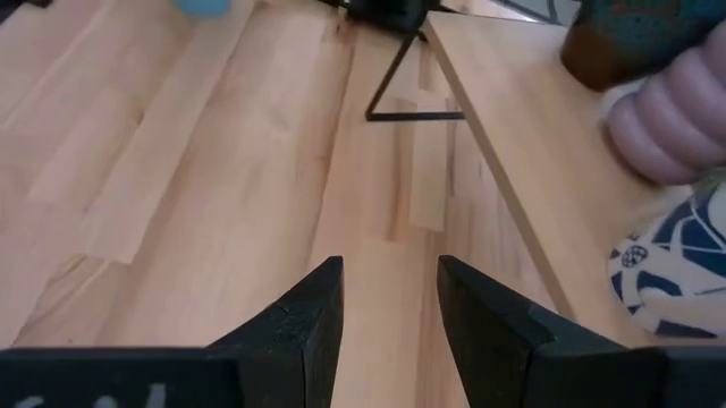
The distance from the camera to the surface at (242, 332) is 6 cm.
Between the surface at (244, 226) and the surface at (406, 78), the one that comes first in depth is the surface at (244, 226).
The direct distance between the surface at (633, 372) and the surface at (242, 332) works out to 6 cm.
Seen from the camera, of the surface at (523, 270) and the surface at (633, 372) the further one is the surface at (523, 270).
